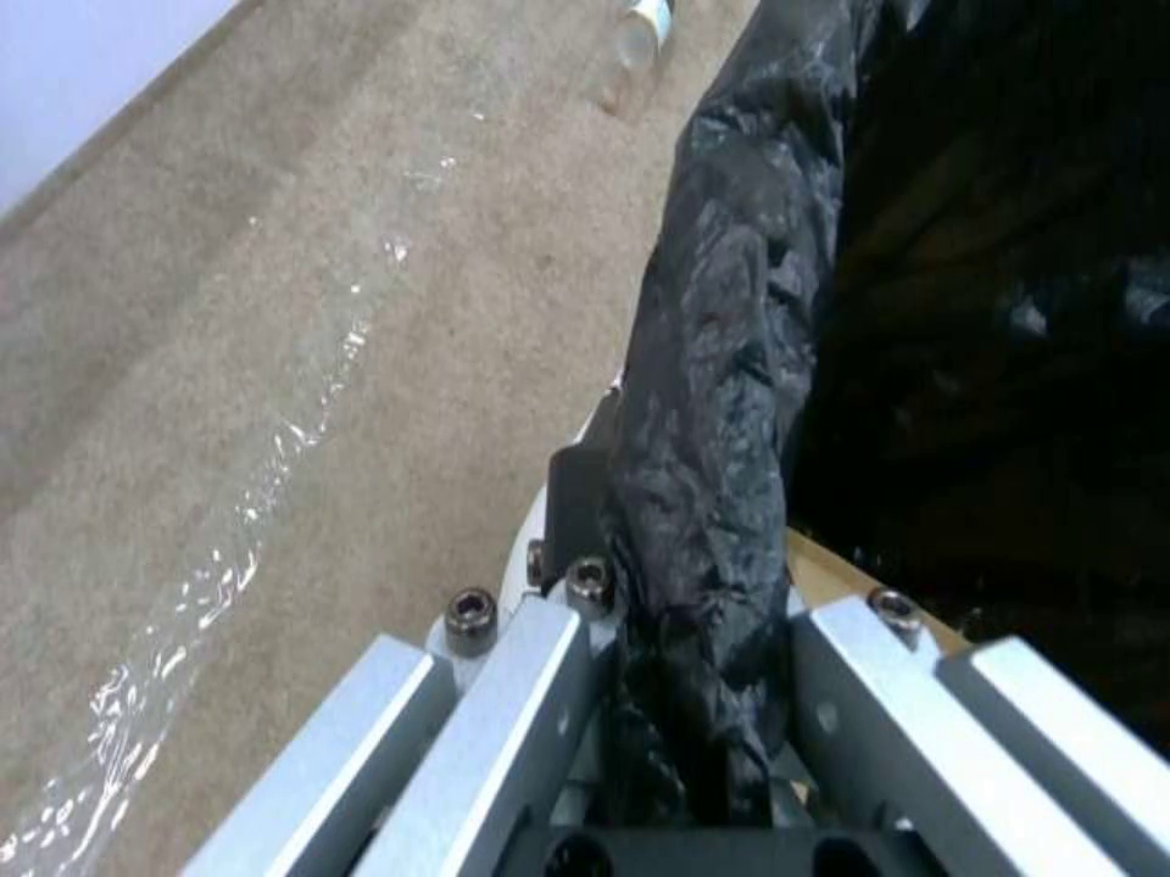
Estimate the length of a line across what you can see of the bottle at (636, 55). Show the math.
Actual span ≈ 7.3 cm
Opposite edges: (605, 46), (660, 62)
Span in the image = √((660 - 605)² + (62 - 46)²) = 57 px
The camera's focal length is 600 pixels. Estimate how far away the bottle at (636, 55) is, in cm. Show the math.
Distance from the camera = focal length · actual span / span in the image = 600 · 7.3 / 57 = 76.8 cm
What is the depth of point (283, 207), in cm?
54.5
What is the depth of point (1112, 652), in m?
0.187
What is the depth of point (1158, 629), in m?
0.179
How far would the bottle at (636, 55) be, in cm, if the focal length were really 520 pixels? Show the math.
Distance from the camera = focal length · actual span / span in the image = 520 · 7.3 / 57 = 66.6 cm
